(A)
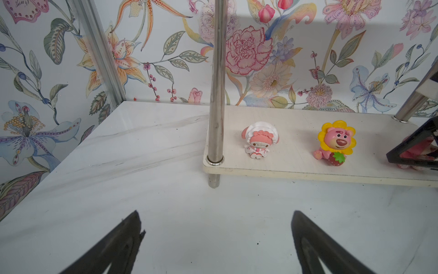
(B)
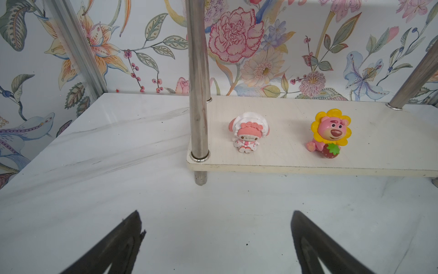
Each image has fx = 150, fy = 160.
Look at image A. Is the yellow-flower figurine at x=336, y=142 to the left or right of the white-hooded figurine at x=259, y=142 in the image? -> right
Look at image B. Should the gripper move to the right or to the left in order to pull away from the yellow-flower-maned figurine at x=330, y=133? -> left
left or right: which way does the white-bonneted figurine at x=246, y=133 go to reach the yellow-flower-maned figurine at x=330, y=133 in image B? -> right
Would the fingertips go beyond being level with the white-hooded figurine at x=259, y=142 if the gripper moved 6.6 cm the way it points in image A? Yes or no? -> no
